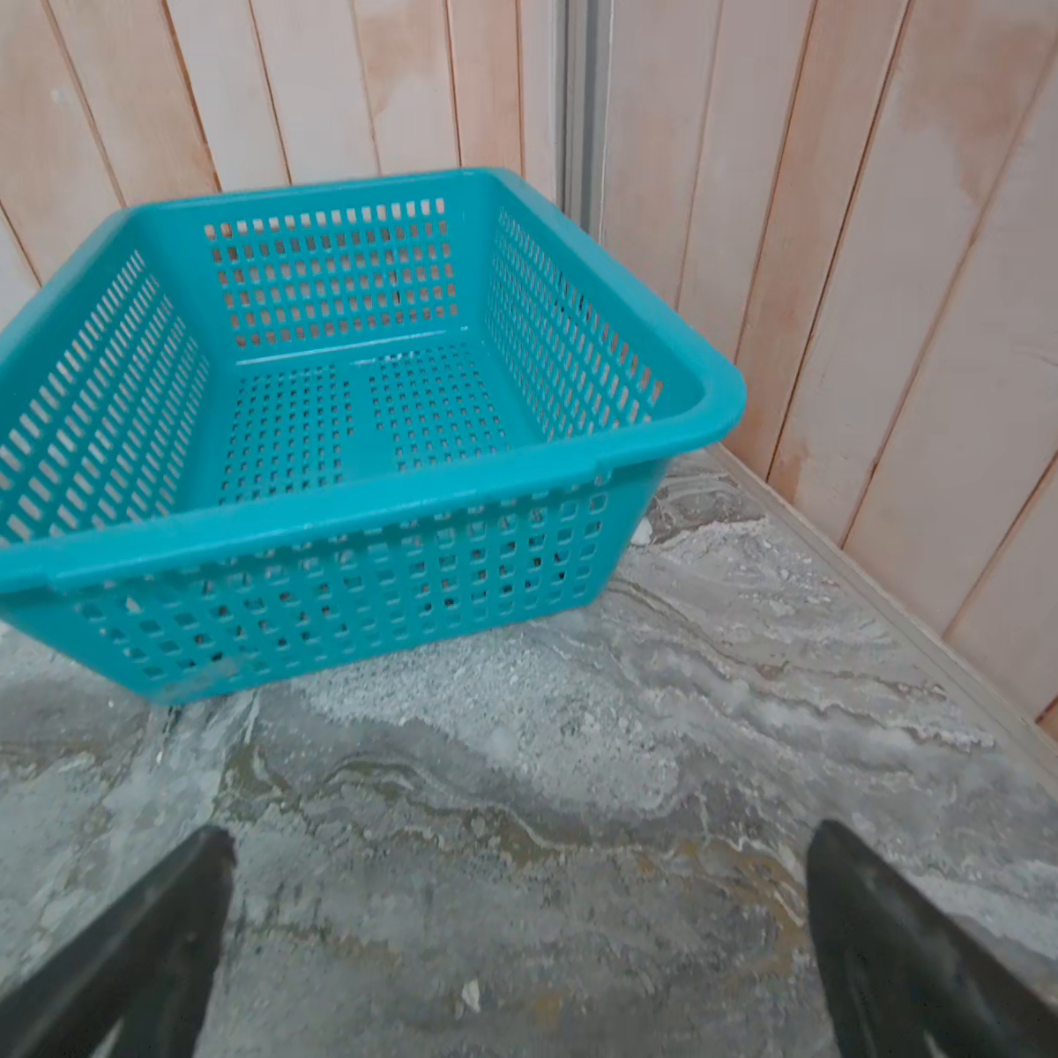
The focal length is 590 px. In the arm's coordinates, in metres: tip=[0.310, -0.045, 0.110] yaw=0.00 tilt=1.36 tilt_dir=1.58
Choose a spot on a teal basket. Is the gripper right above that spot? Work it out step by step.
Teal basket: at (298, 540)
Where the gripper would land: (538, 1035)
Offset right in the picture ≈ -0.054 m
Offset up in the picture ≈ 0.071 m
Picture right, in the arm's axes = (cos(yaw), sin(yaw)) = (cos(0.00), sin(0.00)) = (1.000, 0.000)
Picture up, in the arm's axes = (-sin(yaw), cos(yaw)) = (0.000, 1.000)
Move = offset right × picture right + offset up × picture up = -0.054 × (1.000, 0.000) + 0.071 × (0.000, 1.000) = (-0.054, 0.071) m
Target = tip + move = (0.310, -0.045) + (-0.054, 0.071) = (0.256, 0.026) m
Distance to move = √((-0.054)² + 0.071²) = 0.089 m
Lined up (within 0.02 m)? 0.089 ≥ 0.02, so no
